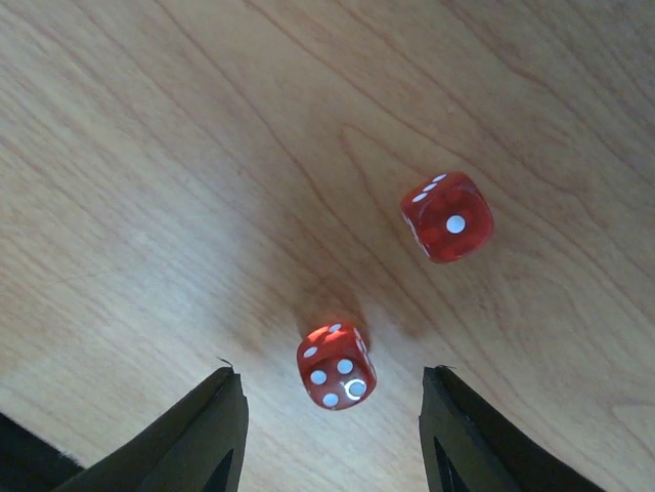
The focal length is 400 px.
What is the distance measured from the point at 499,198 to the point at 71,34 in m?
0.11

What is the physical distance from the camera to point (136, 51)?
90 mm

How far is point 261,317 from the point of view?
10.8cm

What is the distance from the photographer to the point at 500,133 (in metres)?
0.09

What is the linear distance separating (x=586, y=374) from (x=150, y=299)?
0.402 ft

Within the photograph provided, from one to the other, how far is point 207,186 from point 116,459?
0.198ft

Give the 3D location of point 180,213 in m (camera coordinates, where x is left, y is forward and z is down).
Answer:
(0.037, 0.100, -0.008)

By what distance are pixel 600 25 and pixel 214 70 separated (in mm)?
87

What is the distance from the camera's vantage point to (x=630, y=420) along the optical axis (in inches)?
4.58

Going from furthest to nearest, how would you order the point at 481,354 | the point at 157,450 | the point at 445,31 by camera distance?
the point at 481,354 > the point at 445,31 > the point at 157,450

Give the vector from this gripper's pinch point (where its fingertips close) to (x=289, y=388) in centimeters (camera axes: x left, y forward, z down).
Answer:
(1.2, 1.9, 0.7)

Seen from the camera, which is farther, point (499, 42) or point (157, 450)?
point (499, 42)

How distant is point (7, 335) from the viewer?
110 millimetres

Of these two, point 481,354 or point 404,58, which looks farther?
point 481,354

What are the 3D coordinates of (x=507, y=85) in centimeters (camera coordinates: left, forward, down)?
(-4.1, 9.1, -3.7)

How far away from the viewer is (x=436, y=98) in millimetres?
92

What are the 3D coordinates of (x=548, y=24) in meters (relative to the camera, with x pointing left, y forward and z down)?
(-0.049, 0.088, -0.049)

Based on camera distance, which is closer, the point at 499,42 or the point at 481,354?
the point at 499,42

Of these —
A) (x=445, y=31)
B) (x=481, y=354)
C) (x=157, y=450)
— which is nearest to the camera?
(x=157, y=450)

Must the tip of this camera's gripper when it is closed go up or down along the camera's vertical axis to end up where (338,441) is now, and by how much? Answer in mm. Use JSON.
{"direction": "down", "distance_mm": 24}

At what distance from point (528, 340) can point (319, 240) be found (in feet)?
0.21

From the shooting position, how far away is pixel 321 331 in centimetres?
10.6

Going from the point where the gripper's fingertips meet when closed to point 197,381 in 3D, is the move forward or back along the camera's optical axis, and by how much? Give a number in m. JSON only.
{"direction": "forward", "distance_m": 0.018}

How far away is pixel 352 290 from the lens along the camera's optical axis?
10.5 centimetres

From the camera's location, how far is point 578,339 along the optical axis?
0.358 feet

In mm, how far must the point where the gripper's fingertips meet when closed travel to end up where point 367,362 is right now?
11

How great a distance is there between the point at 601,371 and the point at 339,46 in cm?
11.2
